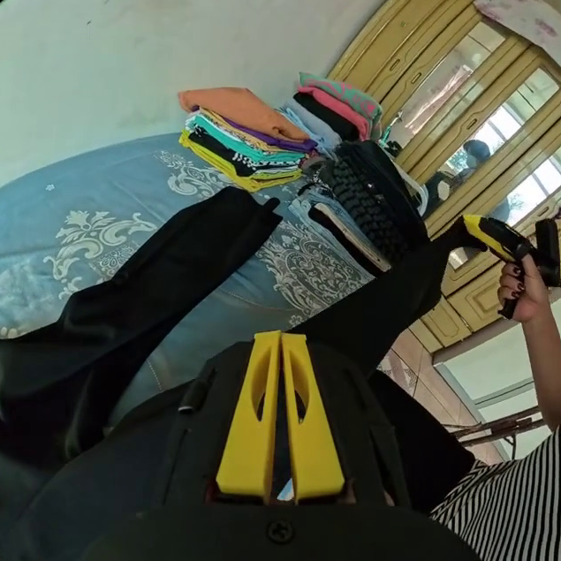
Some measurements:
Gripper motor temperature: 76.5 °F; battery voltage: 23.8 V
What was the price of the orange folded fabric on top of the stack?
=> The price of the orange fabric cannot be determined from the photo.
Estimate the distance between the camera and the black pants at column 118, row 354. [cm]
=> 38.1 cm
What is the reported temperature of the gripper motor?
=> 76.5 °F
how far away is the black pants at column 118, row 354 from the surface at column 266, row 207
[cm]
=> 66.8 cm
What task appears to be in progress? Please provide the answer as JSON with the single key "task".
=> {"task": "folding clothes"}
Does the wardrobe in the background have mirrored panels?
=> Yes, it does.
